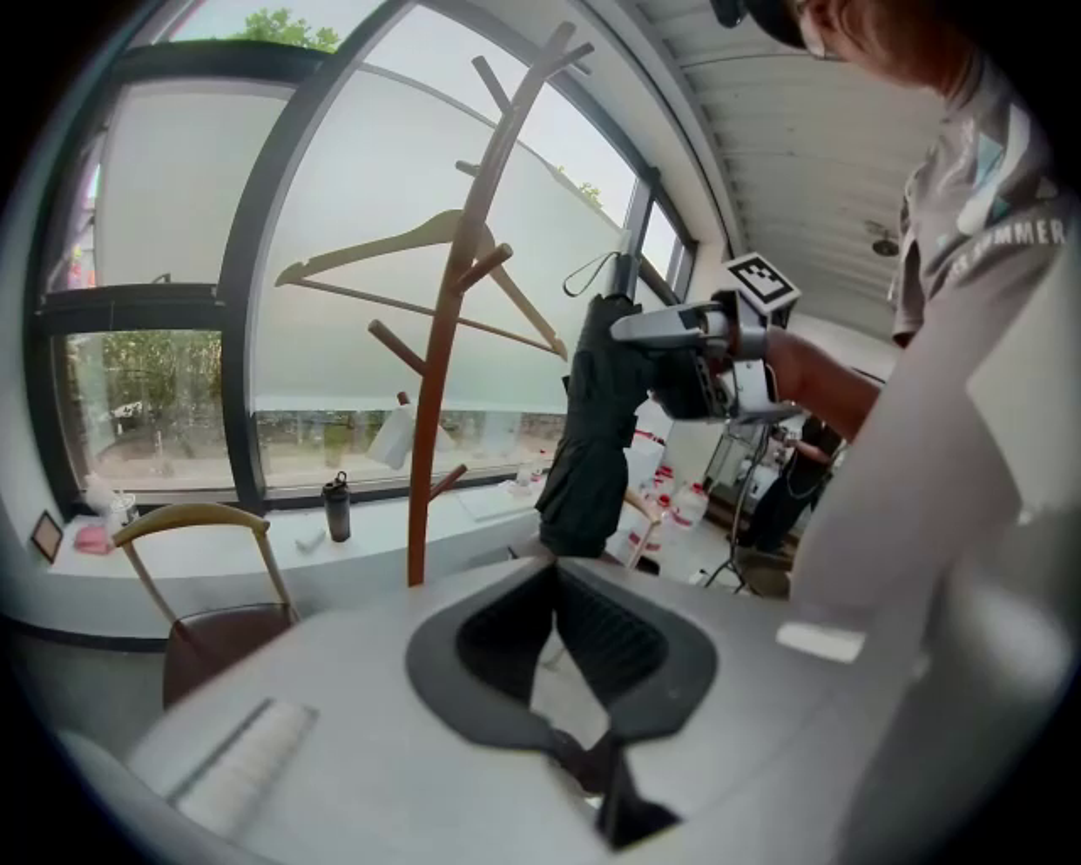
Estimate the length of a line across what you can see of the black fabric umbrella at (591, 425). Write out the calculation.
Physical size ≈ 6.1 cm
Edge pixels: (566, 419), (632, 436)
Size in pixels = √((632 − 566)² + (436 − 419)²) = 68 px
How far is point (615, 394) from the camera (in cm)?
21.5
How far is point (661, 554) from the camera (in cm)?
152.1
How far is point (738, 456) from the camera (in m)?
2.273
